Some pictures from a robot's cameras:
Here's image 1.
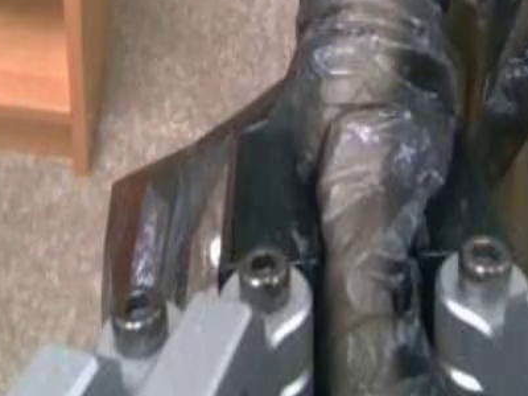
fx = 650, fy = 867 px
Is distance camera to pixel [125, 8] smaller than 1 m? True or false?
true
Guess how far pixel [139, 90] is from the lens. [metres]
0.684 m
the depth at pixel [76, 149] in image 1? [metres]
0.602 m
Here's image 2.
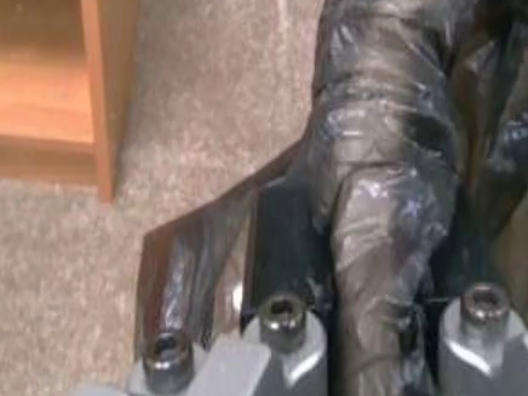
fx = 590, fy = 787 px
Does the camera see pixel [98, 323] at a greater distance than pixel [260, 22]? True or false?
false
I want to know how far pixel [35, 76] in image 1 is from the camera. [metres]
0.599 m
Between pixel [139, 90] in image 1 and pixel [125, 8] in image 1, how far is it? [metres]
0.093 m
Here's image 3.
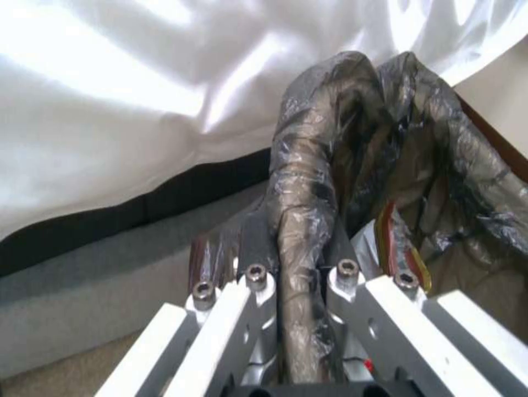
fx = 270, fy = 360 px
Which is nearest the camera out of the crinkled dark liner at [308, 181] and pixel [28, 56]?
the crinkled dark liner at [308, 181]
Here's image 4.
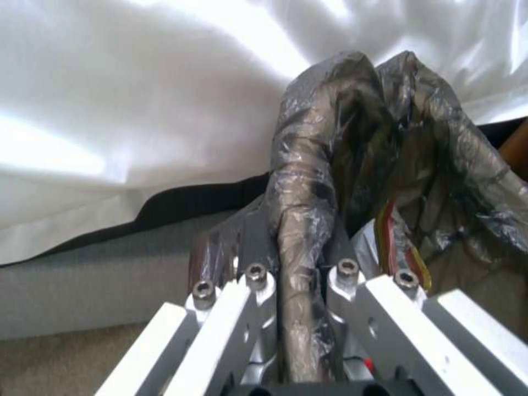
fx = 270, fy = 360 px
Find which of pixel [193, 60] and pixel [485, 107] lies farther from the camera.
pixel [485, 107]
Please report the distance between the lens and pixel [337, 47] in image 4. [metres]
0.238 m
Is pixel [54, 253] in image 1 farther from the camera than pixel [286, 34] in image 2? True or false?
false
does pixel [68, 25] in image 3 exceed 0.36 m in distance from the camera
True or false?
false
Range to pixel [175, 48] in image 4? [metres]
0.186 m
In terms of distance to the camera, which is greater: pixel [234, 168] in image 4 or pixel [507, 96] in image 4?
pixel [507, 96] in image 4
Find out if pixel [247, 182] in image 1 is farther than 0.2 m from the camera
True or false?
false
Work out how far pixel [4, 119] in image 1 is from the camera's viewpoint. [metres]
0.618 m
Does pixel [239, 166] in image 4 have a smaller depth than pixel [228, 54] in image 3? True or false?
false
